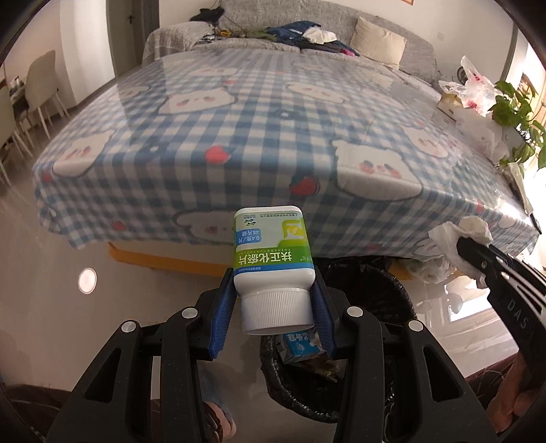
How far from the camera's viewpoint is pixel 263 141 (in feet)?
0.593

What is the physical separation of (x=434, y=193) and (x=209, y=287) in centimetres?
56.2

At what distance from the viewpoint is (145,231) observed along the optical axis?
0.250 metres

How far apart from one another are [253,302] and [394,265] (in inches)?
18.83

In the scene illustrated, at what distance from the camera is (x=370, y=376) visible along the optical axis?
0.142ft

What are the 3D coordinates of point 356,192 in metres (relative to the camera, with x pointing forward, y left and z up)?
(0.182, -0.078, 0.029)

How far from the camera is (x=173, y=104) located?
0.223 m

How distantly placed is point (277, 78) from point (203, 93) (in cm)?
13.6

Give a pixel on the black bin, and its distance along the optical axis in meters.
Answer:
(318, 392), 0.313 meters

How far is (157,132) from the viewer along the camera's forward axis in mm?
183

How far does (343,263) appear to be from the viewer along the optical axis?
1.099 feet

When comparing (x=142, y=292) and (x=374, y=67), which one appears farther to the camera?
(x=374, y=67)

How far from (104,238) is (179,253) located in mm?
158

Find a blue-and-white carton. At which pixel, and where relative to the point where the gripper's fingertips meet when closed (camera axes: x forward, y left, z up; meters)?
(302, 346), offset (0.243, -0.064, -0.215)

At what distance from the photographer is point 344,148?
0.189 meters

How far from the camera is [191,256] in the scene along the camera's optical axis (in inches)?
15.60

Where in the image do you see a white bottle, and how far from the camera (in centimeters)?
(271, 259), 10.0 centimeters

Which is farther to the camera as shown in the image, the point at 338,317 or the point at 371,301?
the point at 371,301

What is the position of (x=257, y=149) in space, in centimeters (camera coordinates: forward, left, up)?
(17.4, 1.2, 6.5)

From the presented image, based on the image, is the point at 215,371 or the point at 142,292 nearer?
the point at 215,371
